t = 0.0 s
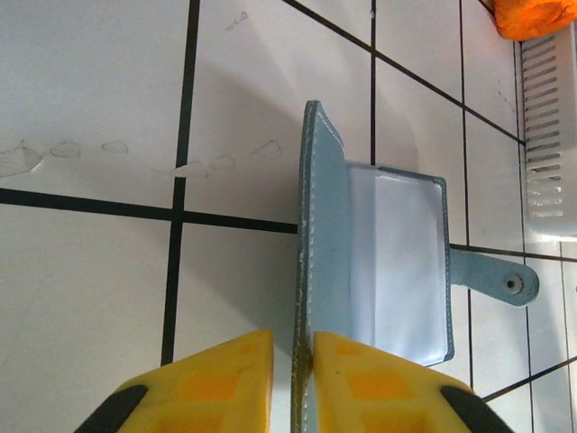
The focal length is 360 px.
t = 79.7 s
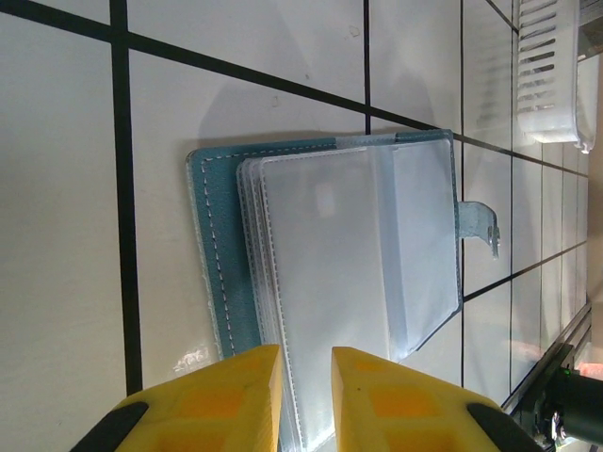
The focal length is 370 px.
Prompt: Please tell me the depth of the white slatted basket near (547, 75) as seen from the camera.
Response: 28.3 centimeters.

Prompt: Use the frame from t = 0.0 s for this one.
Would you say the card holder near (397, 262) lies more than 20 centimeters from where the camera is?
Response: No.

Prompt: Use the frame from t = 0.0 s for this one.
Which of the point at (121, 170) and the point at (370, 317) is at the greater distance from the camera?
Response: The point at (370, 317).

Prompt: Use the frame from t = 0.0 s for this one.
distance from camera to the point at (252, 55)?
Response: 14.1 centimeters.

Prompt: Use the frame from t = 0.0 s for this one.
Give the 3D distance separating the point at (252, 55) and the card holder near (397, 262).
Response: 10.4 centimeters.

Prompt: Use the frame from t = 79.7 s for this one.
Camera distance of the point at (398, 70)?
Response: 17.3 centimeters.

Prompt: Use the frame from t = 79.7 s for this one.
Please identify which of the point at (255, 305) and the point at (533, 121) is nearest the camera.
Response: The point at (255, 305).

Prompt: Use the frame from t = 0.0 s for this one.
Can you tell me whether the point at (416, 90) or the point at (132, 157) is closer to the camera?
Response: The point at (132, 157).

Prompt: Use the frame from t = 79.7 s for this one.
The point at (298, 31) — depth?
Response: 12.6 centimeters.

